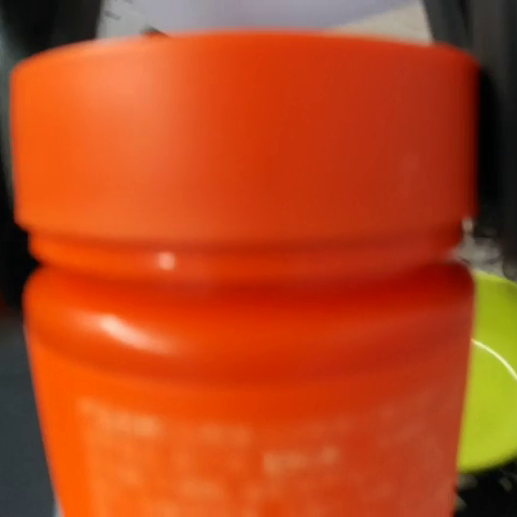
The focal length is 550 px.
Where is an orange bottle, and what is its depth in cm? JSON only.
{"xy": [241, 204], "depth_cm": 4.5}
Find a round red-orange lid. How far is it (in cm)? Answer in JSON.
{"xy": [245, 137], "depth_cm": 4.3}
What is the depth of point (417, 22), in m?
0.62
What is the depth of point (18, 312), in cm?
7.3
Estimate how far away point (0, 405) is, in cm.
43.7
